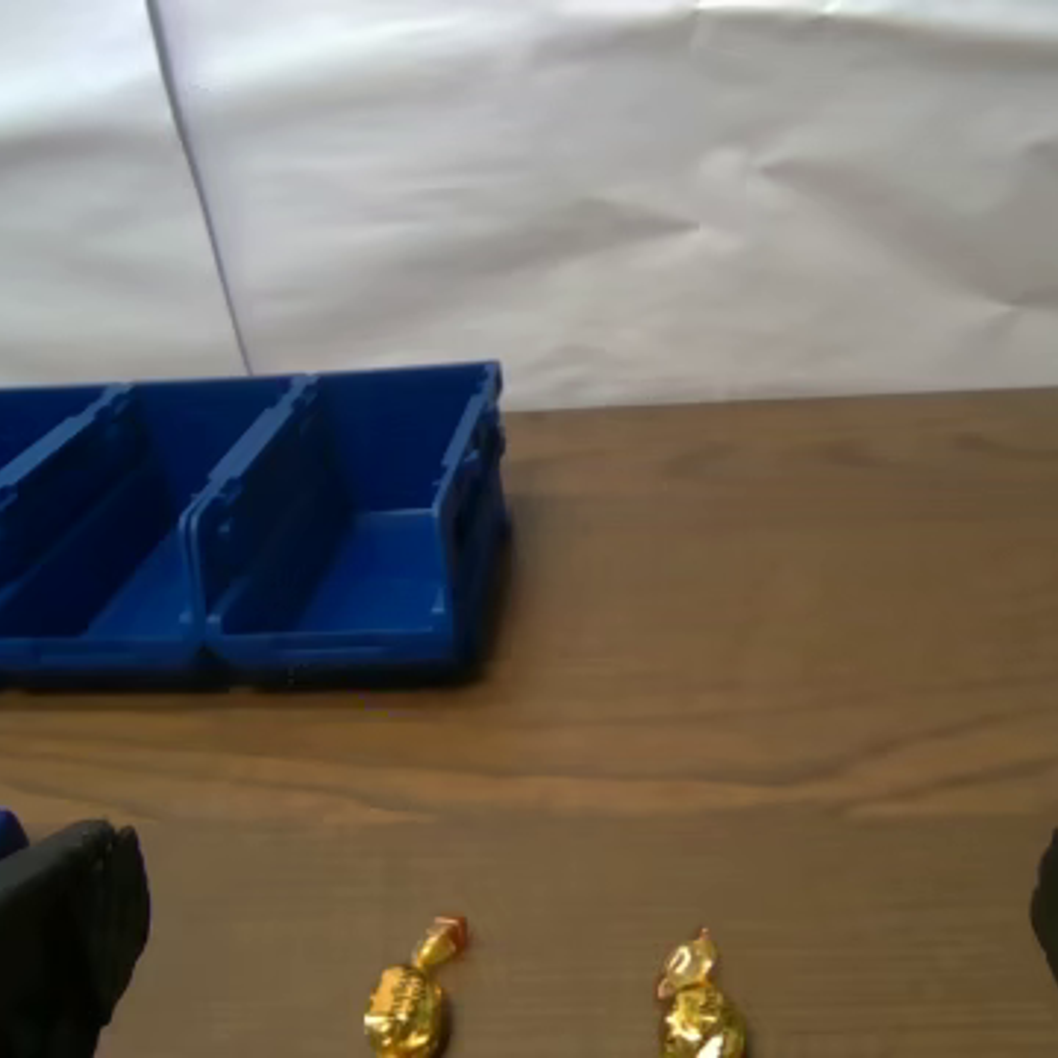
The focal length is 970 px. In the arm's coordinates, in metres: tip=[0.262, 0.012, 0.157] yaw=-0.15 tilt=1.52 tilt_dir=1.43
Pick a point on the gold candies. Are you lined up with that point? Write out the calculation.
Gold candies: at (409, 1009)
Spot straight below the gripper: below the picture
Error right in the picture ≈ -0.066 m
Error up in the picture ≈ 0.085 m
Picture right, in the arm's axes = (cos(yaw), sin(yaw)) = (cos(-0.15), sin(-0.15)) = (0.989, -0.149)
Picture up, in the arm's axes = (-sin(yaw), cos(yaw)) = (0.149, 0.989)
Move = error right × picture right + error up × picture up = -0.066 × (0.989, -0.149) + 0.085 × (0.149, 0.989) = (-0.053, 0.094) m
New position = tip + move = (0.262, 0.012) + (-0.053, 0.094) = (0.209, 0.106) m
Length of the move = √((-0.053)² + 0.094²) = 0.108 m
Lined up (within 0.02 m)? 0.108 ≥ 0.02, so no
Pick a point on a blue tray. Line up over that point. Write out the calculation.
Blue tray: at (348, 586)
Spot straight below the gripper: below the picture
Error right in the picture ≈ -0.139 m
Error up in the picture ≈ 0.303 m
Picture right, in the arm's axes = (cos(yaw), sin(yaw)) = (cos(-0.15), sin(-0.15)) = (0.989, -0.149)
Picture up, in the arm's axes = (-sin(yaw), cos(yaw)) = (0.149, 0.989)
Move = error right × picture right + error up × picture up = -0.139 × (0.989, -0.149) + 0.303 × (0.149, 0.989) = (-0.092, 0.320) m
New position = tip + move = (0.262, 0.012) + (-0.092, 0.320) = (0.170, 0.332) m
Length of the move = √((-0.092)² + 0.320²) = 0.333 m
Already lined up (within 0.02 m)? 0.333 ≥ 0.02, so no
